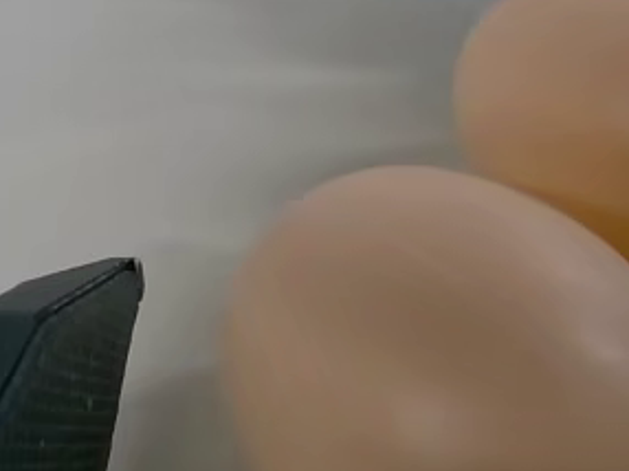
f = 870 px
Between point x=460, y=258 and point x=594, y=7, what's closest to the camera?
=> point x=460, y=258
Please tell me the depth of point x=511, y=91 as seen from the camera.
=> 4.2 inches
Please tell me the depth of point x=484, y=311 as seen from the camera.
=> 3.1 inches
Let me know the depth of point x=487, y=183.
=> 3.6 inches
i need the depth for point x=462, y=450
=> 2.9 inches
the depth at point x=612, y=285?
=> 3.2 inches
